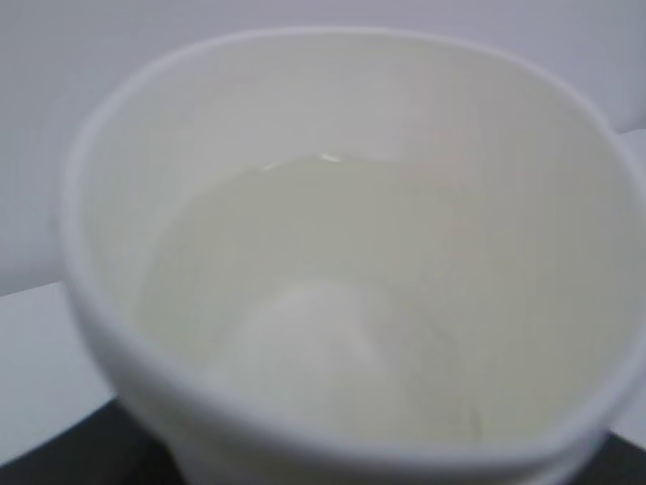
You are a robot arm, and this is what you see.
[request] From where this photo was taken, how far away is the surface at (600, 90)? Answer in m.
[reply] Close to 0.579 metres.
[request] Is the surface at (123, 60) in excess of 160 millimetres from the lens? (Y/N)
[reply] Y
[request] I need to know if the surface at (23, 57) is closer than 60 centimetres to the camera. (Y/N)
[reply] Y
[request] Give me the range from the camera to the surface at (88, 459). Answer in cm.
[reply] 6.7 centimetres.
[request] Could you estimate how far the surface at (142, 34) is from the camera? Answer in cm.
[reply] Roughly 30.2 centimetres from the viewpoint.
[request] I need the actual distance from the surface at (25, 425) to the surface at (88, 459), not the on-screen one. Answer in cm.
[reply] About 21.6 centimetres apart.
